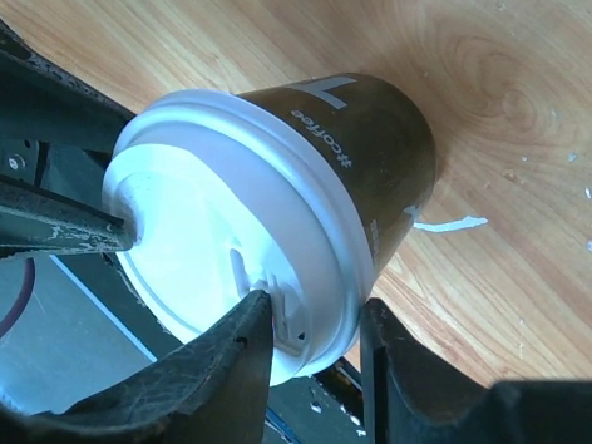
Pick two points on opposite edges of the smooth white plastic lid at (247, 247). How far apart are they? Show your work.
Actual size ≈ 8.3 cm
Opposite edges: (141, 112), (335, 359)
Apparent size = √((335 − 141)² + (359 − 112)²) = 314 px
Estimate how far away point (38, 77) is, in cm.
15.0
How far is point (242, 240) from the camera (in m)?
0.132
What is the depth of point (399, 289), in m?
0.256
